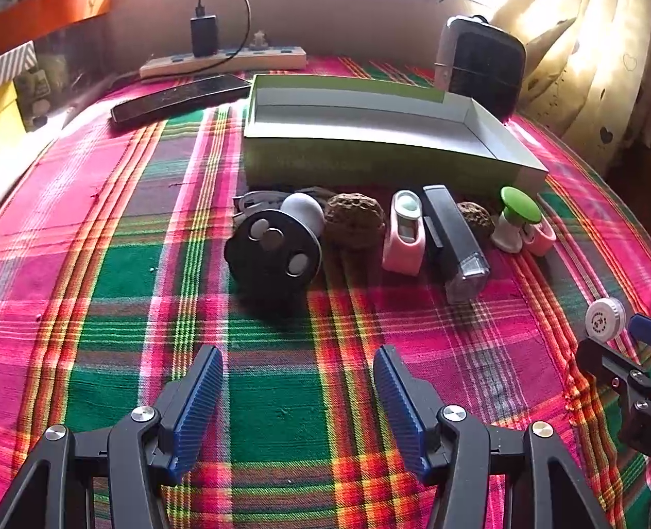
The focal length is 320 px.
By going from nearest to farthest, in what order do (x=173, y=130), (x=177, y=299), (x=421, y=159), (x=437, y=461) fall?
(x=437, y=461) → (x=177, y=299) → (x=421, y=159) → (x=173, y=130)

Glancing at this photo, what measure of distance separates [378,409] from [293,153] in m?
0.15

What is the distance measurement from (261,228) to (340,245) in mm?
48

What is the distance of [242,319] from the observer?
0.14m

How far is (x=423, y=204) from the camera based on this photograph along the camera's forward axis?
17.4 centimetres

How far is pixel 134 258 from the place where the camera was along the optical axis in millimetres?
150

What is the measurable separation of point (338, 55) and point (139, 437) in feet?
2.20

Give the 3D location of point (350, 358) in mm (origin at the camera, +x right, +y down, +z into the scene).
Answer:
(11, 39, 129)

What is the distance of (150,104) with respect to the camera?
270 mm

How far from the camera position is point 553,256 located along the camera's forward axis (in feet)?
0.63

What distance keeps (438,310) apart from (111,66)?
702mm

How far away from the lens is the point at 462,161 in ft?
0.64

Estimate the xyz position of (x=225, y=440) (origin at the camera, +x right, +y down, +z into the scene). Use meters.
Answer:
(-0.036, 0.065, 0.100)

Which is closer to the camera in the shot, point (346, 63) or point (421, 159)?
point (421, 159)

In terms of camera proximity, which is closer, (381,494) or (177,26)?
(381,494)

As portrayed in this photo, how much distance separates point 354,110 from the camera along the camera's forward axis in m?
0.30

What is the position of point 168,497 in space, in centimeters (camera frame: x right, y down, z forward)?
(-5.4, 8.4, 8.0)

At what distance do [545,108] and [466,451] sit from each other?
0.91 m

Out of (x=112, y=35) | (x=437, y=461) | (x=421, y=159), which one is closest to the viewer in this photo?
(x=437, y=461)

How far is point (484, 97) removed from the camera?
0.32 m

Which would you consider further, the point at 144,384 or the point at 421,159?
the point at 421,159

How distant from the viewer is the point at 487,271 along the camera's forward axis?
135 millimetres

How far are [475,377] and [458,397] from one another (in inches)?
0.56
